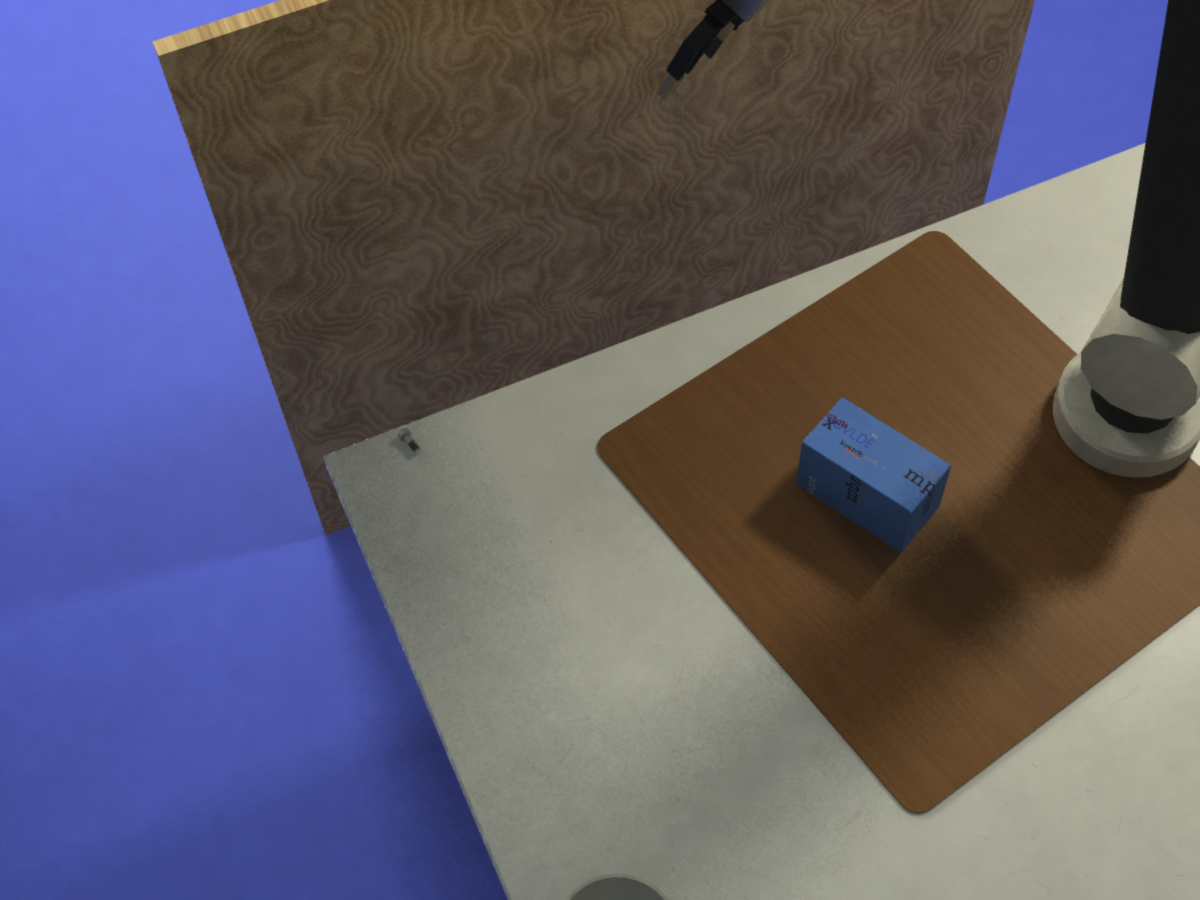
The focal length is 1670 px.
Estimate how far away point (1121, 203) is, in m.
1.751
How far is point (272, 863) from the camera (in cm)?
202.8
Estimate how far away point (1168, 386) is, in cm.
145.1
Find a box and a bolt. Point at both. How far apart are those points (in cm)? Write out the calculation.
Box: pixel (872, 474), depth: about 149.6 cm
Bolt: pixel (409, 440), depth: about 161.0 cm
Offset across the image: about 42.9 cm
Depth offset = 161.0 - 149.6 = 11.4 cm
Total distance = sqrt(offset across the image^2 + depth offset^2) = sqrt(42.9^2 + 11.4^2) = 44.4 cm
